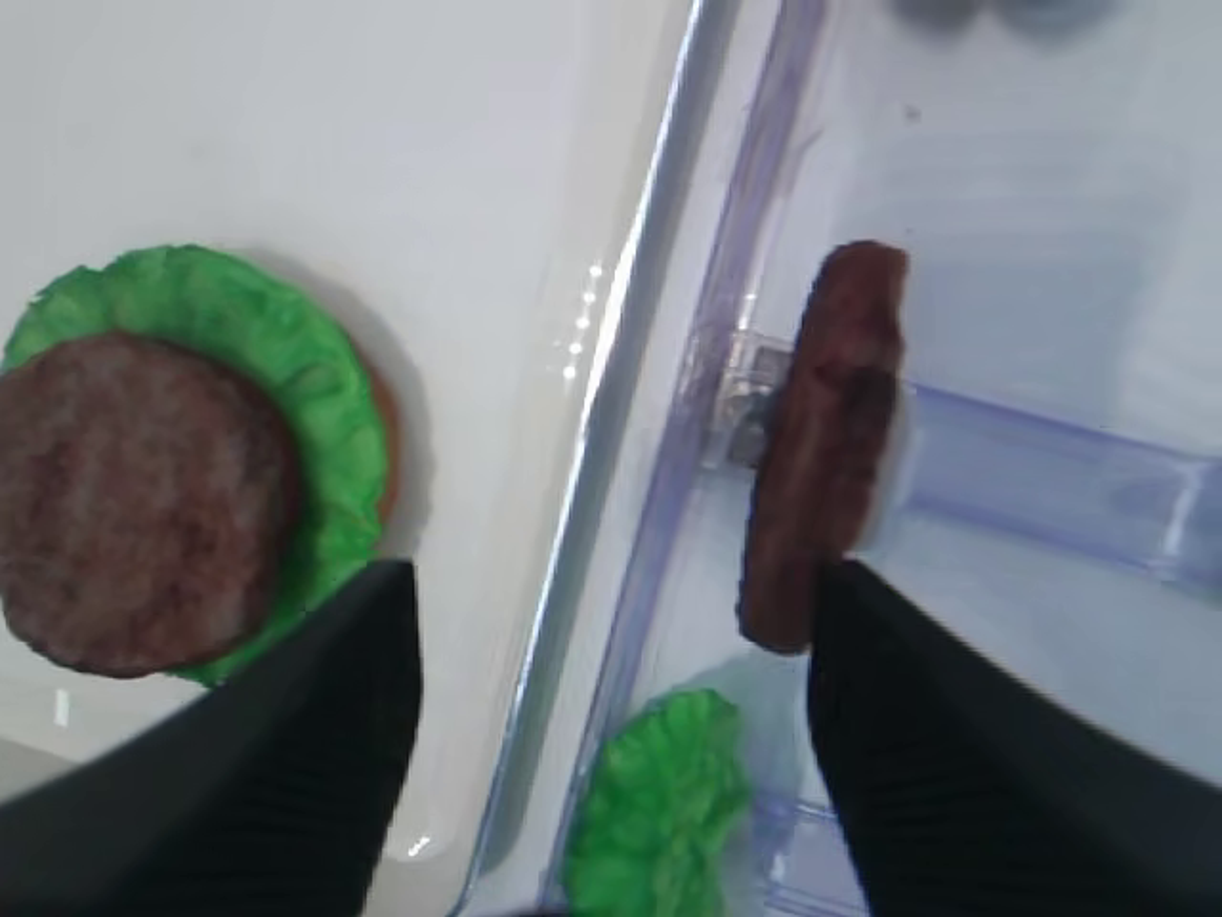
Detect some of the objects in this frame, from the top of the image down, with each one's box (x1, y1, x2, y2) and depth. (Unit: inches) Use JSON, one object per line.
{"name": "white tray", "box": [0, 0, 687, 915], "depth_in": 10.2}
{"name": "clear plastic container", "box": [567, 0, 1222, 915], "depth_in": 9.5}
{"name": "white tray", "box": [481, 0, 1222, 913], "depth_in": 9.5}
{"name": "brown burger patty", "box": [737, 241, 907, 653], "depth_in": 6.6}
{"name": "green lettuce", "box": [4, 246, 390, 686], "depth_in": 9.9}
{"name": "brown burger patty", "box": [0, 332, 300, 676], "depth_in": 9.4}
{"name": "green lettuce", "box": [563, 690, 748, 917], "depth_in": 10.5}

